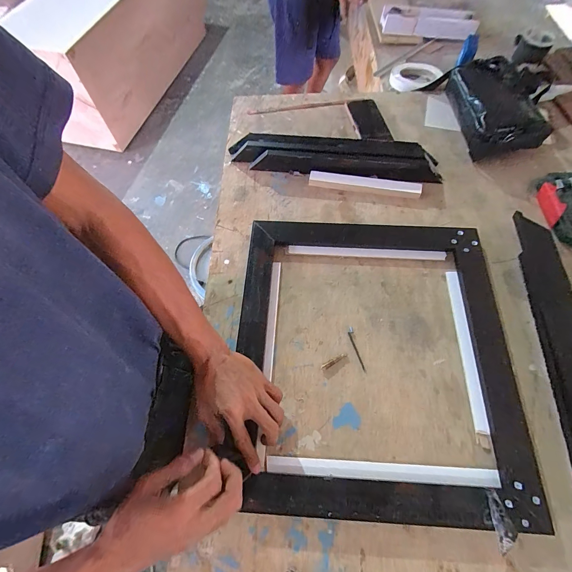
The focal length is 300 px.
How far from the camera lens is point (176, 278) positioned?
0.398 metres

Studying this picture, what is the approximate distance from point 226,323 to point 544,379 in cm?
49.9

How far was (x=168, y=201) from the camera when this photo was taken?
1.714m

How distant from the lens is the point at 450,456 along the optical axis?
0.413m

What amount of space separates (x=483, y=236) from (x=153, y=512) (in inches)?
25.46

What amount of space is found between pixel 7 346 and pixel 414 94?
86.0cm

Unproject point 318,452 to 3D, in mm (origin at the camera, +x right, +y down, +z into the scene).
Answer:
(46, 237, 426)

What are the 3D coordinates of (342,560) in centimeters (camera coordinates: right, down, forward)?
(7.1, 34.4, 37.5)

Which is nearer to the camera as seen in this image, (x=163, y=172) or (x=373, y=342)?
(x=373, y=342)

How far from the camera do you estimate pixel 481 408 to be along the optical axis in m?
0.439

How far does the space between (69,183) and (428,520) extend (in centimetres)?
55.2

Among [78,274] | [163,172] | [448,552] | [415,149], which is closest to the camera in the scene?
[78,274]

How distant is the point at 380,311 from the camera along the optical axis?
0.510 metres

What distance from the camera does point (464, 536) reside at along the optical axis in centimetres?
36.7

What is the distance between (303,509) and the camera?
1.251 ft

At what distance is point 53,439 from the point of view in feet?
0.813

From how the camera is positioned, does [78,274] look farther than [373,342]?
No

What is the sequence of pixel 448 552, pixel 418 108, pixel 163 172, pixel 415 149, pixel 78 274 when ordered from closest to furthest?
pixel 78 274, pixel 448 552, pixel 415 149, pixel 418 108, pixel 163 172

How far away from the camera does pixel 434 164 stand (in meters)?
0.601

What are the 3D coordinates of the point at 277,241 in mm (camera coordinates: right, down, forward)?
(-16, -84, 563)

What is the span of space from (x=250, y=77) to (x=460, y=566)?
8.136 ft

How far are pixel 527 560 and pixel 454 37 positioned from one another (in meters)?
1.098
